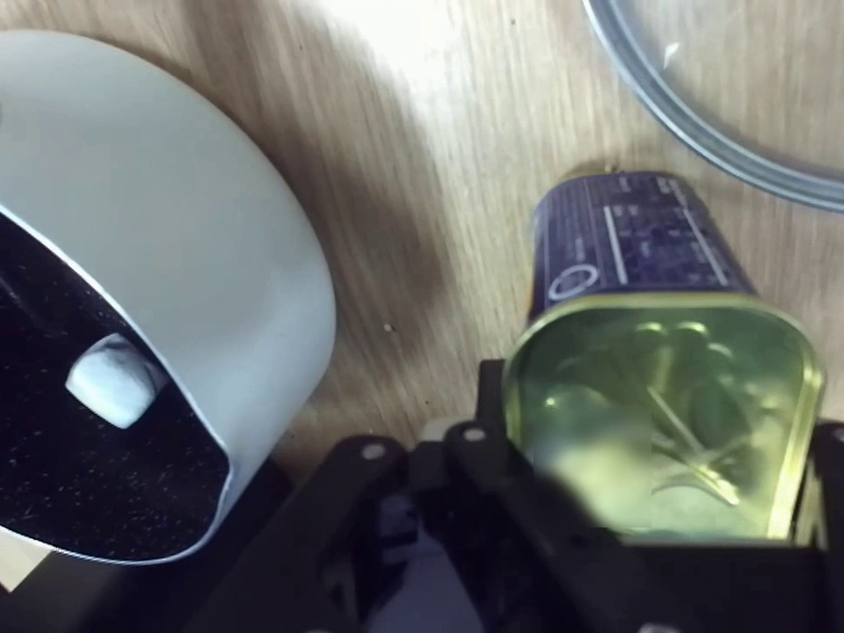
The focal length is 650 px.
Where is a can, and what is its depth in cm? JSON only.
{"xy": [663, 454], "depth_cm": 13.5}
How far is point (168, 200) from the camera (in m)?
0.168
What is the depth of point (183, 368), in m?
0.159
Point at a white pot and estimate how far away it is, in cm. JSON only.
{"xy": [131, 192], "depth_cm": 16.1}
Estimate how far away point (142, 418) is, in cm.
27.8
